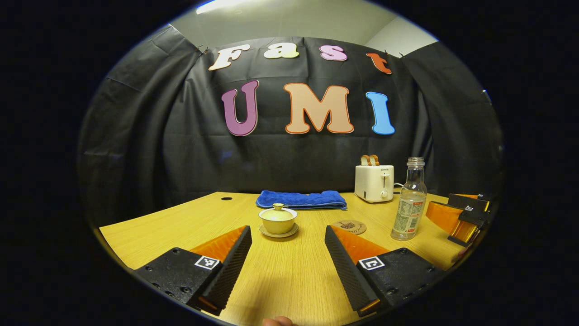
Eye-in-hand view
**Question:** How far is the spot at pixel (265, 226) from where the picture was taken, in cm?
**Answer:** It's 28 centimeters away.

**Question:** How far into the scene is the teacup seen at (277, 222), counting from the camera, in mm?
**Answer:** 263 millimeters or so.

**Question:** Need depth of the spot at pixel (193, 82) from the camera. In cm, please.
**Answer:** About 62 centimeters from the camera.

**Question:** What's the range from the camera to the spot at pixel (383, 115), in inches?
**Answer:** I'd say 25 inches.

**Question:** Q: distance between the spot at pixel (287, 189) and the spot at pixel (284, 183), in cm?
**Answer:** Approximately 4 centimeters.

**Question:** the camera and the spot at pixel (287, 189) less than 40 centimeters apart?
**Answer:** No.

